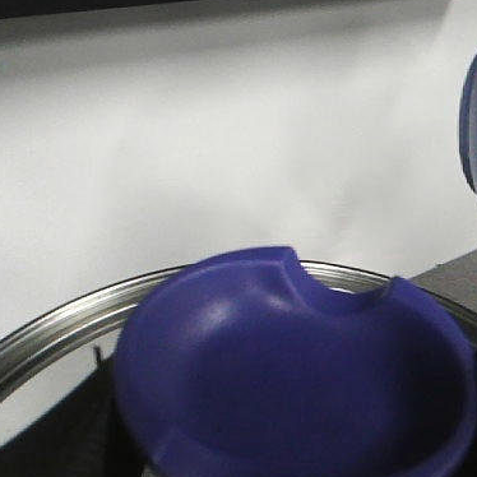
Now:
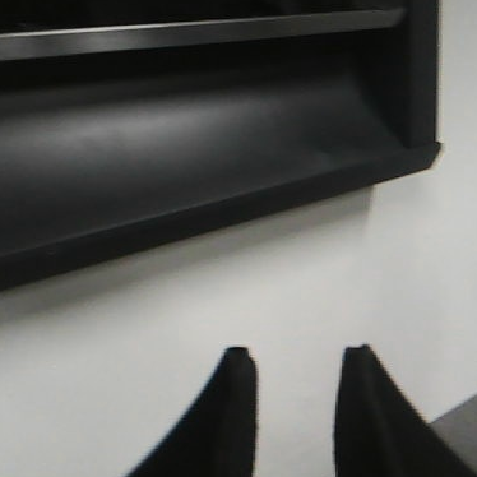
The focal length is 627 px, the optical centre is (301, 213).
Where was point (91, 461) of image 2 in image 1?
[123, 250]
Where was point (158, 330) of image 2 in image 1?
[203, 118]
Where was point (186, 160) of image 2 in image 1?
out of view
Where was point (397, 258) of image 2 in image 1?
[461, 78]
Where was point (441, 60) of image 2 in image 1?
out of view
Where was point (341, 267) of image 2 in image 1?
[402, 78]
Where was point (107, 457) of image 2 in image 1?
[141, 249]
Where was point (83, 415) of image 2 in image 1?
[118, 199]
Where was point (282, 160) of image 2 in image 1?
out of view
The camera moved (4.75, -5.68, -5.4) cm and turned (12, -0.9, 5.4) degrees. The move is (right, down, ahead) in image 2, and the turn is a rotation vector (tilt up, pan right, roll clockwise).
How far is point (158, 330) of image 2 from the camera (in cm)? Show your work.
Same point in image 1: (203, 118)
Lens distortion: small
Without the rotation = (203, 118) rotated by (-12, 0.9, -5.4) degrees = (212, 259)
Shift in y = 259 - 330 = -71 px
Pixels from centre = 259 - 213 = 46 px
Depth = (focal length * move down - pixels from centre * move ahead) / shift = (627 * (-5.68) - 46 * (-5.4)) / (-71) = (-3561.36 - (-248.4)) / (-71) = -3312.96 / (-71) = 46.7 cm
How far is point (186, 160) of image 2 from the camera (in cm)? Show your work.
Same point in image 1: out of view, so can't triangulate
Estimated depth ≈ 39.9 cm
